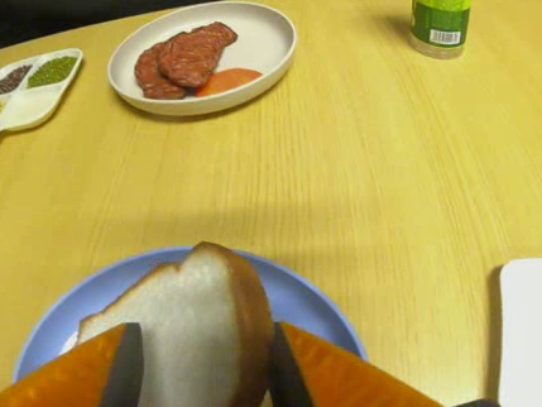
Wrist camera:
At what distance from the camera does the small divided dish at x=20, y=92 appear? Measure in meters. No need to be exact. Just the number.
0.41

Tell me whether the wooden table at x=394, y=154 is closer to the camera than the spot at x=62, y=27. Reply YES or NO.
YES

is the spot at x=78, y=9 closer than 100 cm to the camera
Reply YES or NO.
YES

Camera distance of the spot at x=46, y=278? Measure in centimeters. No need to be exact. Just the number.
27

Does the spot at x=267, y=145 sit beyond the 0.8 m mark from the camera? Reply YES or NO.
NO

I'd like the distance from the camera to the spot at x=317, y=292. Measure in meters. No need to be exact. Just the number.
0.22

